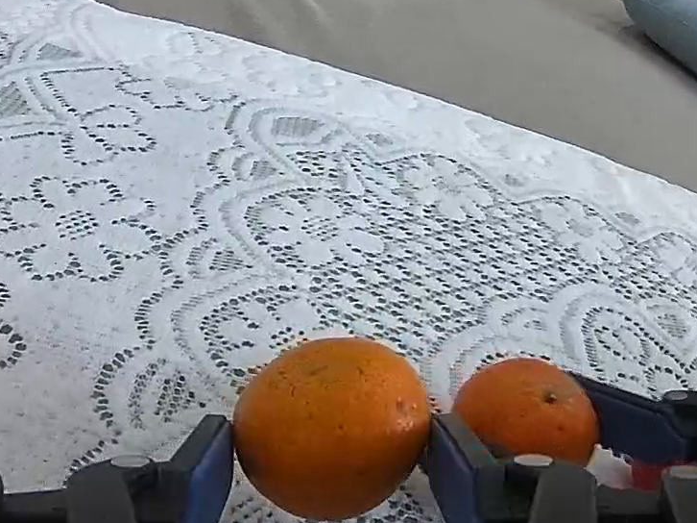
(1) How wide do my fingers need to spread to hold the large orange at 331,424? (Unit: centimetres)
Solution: roughly 4.1 centimetres
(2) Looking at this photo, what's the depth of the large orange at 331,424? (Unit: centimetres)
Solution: roughly 14.1 centimetres
